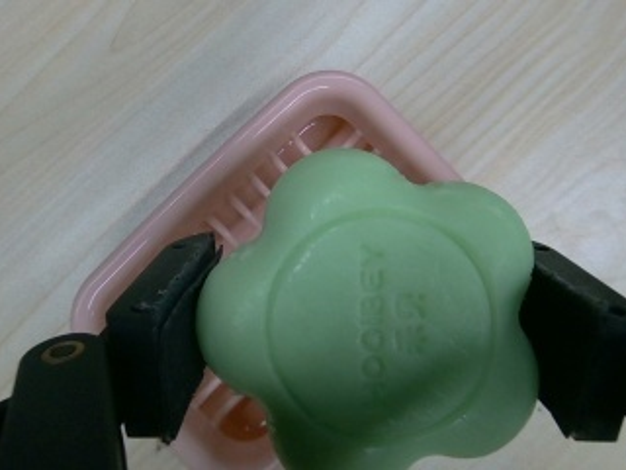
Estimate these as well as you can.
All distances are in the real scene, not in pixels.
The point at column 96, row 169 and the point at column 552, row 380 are 6 in apart.
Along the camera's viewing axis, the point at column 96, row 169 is 6 in out.
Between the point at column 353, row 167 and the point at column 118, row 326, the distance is 2 in.
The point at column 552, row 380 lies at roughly 3 in from the camera.
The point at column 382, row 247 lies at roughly 3 in from the camera.
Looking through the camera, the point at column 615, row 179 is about 7 in away.
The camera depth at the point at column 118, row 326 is 3 in.
